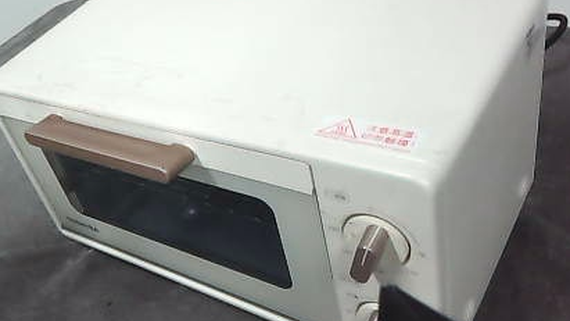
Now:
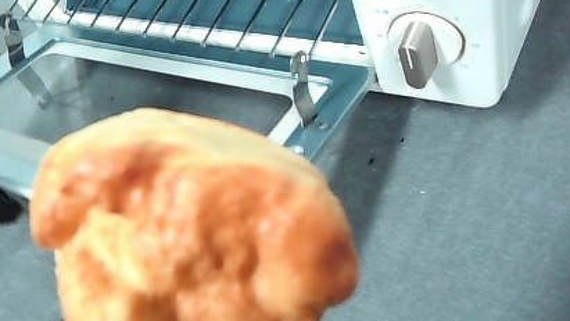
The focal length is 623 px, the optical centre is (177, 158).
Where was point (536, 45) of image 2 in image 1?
out of view
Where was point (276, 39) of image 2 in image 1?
[263, 286]
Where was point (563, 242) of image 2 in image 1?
out of view
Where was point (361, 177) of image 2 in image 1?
out of view
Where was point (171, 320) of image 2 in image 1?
out of view
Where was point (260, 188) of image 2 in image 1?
out of view
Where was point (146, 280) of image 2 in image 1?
out of view
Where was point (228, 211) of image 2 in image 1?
out of view
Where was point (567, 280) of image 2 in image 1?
out of view
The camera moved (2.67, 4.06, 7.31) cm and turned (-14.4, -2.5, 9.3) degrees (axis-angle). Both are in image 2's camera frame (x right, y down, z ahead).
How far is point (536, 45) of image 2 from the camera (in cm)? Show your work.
In image 1: out of view, so can't triangulate
Depth ≈ 37.6 cm
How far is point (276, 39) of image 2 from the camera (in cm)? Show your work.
In image 1: (263, 286)
Lens distortion: small
Without the rotation = (263, 286) rotated by (14.4, 2.5, -9.3) degrees = (296, 111)
Parallax in y = 111 − 39 = 72 px
Pixels from centre = 111 − 158 = -47 px
Depth = (focal length × move down − pixels from centre × move ahead) / parallax = (623 × 4.06 − (-47) × 7.31) / 72 = (2529.38 − (-343.57)) / 72 = 2872.95 / 72 = 39.9 cm
